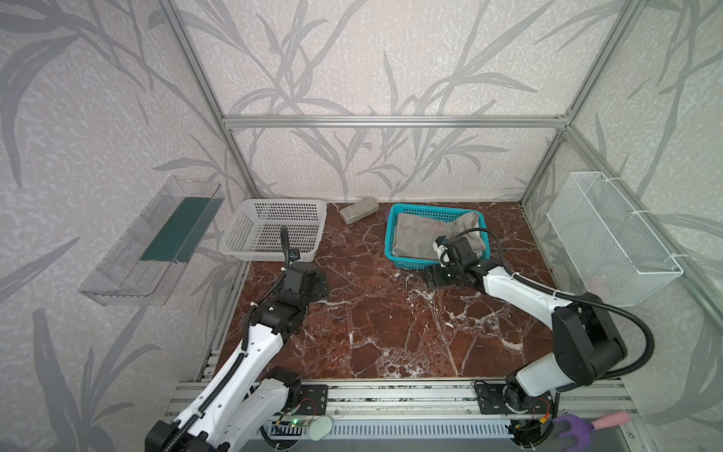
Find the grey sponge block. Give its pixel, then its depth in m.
(368, 206), 1.195 m
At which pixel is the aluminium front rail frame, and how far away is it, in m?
(440, 414), 0.745 m
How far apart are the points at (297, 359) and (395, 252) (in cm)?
46.2
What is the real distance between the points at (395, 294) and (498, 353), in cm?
36.2
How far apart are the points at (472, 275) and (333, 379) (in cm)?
50.0
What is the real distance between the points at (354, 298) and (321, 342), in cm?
17.7
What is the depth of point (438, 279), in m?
0.817
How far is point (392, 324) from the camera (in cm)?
89.8
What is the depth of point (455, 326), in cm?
89.4
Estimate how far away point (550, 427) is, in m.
0.712
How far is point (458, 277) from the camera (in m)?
0.700
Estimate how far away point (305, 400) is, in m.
0.749
